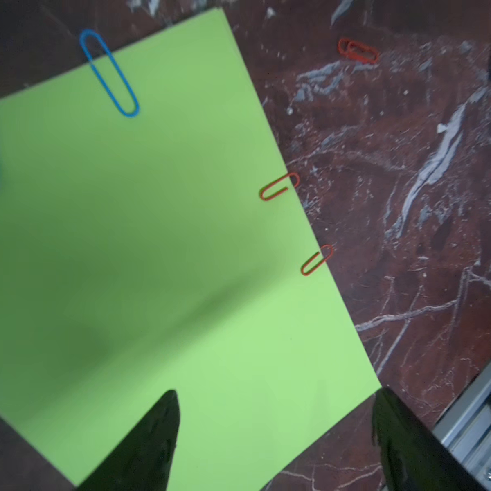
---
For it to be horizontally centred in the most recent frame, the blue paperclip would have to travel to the right.
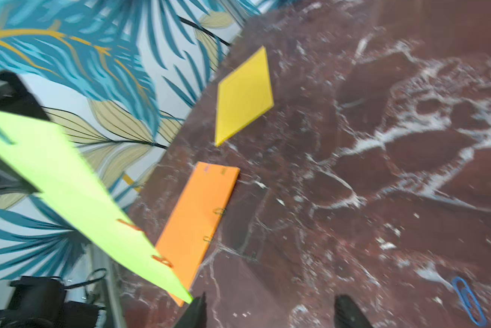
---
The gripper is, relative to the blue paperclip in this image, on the left.
